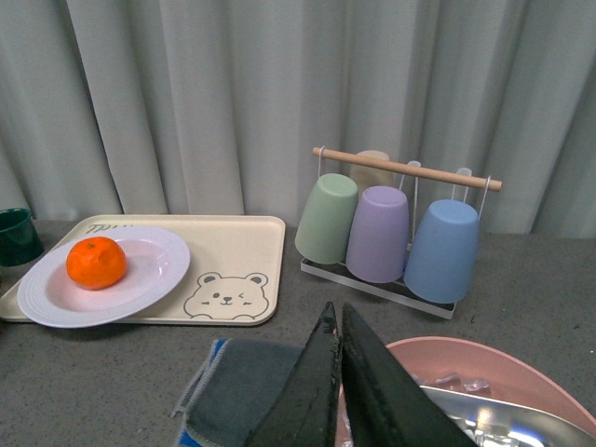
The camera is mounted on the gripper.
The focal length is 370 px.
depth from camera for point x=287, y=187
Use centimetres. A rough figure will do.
66 cm

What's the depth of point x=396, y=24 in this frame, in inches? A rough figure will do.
20 in

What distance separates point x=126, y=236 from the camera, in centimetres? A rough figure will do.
61 cm

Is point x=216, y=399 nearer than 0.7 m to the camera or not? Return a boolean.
true

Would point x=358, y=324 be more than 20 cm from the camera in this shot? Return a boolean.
false

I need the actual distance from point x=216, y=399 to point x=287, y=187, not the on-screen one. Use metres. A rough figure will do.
0.38 m

